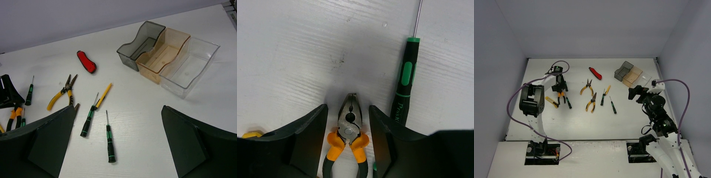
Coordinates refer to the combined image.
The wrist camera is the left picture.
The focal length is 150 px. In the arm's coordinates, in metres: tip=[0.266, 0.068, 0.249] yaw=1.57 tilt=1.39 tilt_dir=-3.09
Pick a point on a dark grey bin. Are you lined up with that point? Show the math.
Dark grey bin: pixel (142, 44)
Where the gripper would land if lowered straight down: (147, 147)
Offset right in the image ≈ 0.017 m (as if seen from straight overhead; perspective puts the point's pixel left of the landing spot)
Offset up in the image ≈ 0.353 m
Image right, in the arm's axes = (cos(yaw), sin(yaw)) = (cos(1.57), sin(1.57)) = (0.001, 1.000)
Image up, in the arm's axes = (-sin(yaw), cos(yaw)) = (-1.000, 0.001)
Move = offset right × image right + offset up × image up = 0.017 × (0.001, 1.000) + 0.353 × (-1.000, 0.001) = (-0.353, 0.017) m
Goal = tip + move = (0.266, 0.068) + (-0.353, 0.017) = (-0.087, 0.085) m
Length of the move = √((-0.353)² + 0.017²) = 0.353 m
Lined up (within 0.02 m)? 0.353 ≥ 0.02, so no
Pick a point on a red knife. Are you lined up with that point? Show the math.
Red knife: pixel (86, 61)
Where the gripper would land if lowered straight down: (147, 147)
Offset right in the image ≈ -0.192 m
Offset up in the image ≈ 0.304 m
Image right, in the arm's axes = (cos(yaw), sin(yaw)) = (cos(1.57), sin(1.57)) = (0.001, 1.000)
Image up, in the arm's axes = (-sin(yaw), cos(yaw)) = (-1.000, 0.001)
Move = offset right × image right + offset up × image up = -0.192 × (0.001, 1.000) + 0.304 × (-1.000, 0.001) = (-0.304, -0.192) m
Goal = tip + move = (0.266, 0.068) + (-0.304, -0.192) = (-0.038, -0.124) m
Length of the move = √((-0.304)² + (-0.192)²) = 0.360 m
Lined up (within 0.02 m)? 0.360 ≥ 0.02, so no
